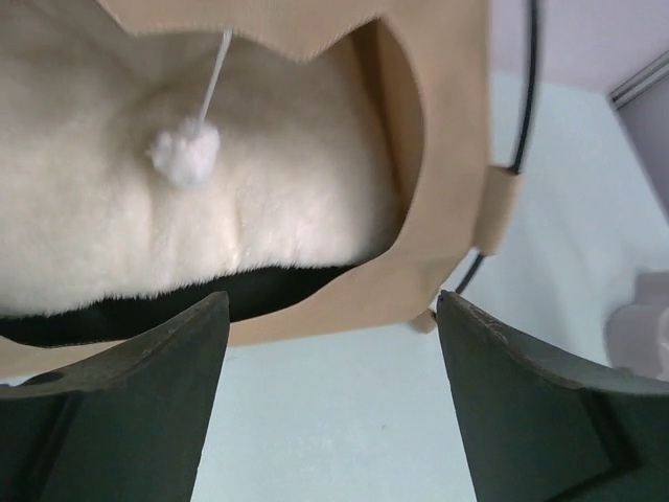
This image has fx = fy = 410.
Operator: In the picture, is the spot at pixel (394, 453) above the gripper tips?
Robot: No
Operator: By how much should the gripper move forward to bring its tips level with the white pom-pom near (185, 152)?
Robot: 4.4 inches
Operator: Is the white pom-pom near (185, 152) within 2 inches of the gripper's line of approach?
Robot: No
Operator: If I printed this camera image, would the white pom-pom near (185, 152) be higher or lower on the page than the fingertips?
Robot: Higher
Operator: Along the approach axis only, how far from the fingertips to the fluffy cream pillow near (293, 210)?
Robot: 4.9 inches
